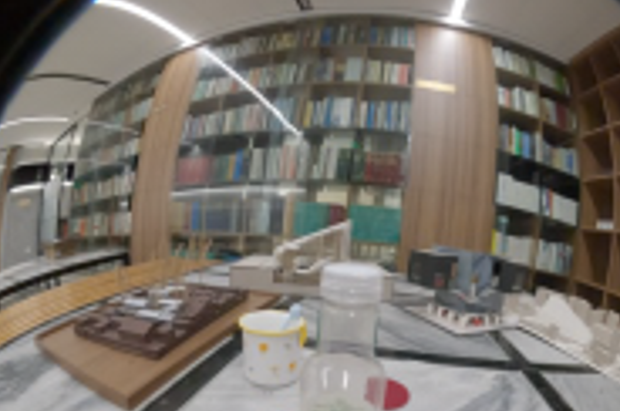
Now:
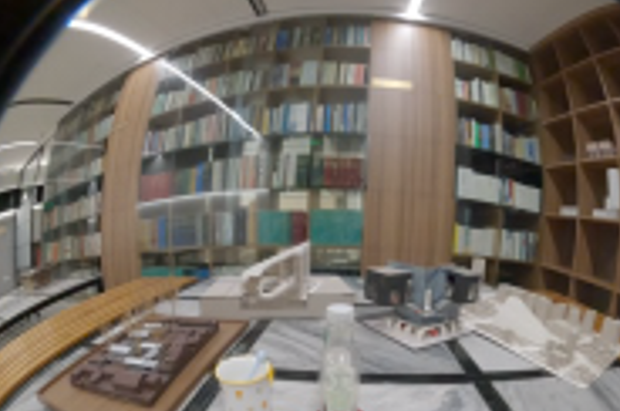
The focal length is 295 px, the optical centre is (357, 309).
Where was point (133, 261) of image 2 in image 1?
[163, 242]
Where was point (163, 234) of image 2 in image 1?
[197, 217]
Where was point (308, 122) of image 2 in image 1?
[351, 118]
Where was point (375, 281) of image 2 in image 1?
[419, 260]
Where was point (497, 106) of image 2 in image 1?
[537, 115]
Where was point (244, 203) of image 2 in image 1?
[282, 193]
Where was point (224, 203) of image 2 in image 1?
[261, 192]
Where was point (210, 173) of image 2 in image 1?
[250, 160]
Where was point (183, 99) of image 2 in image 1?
[225, 86]
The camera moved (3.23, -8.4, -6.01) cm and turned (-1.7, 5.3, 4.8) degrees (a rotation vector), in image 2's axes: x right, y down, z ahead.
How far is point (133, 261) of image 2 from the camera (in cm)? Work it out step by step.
In image 1: (163, 242)
Lens distortion: too large to triangulate
Depth: about 240.1 cm
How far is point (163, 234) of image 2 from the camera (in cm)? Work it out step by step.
In image 1: (197, 217)
Lens distortion: too large to triangulate
Depth: about 234.0 cm
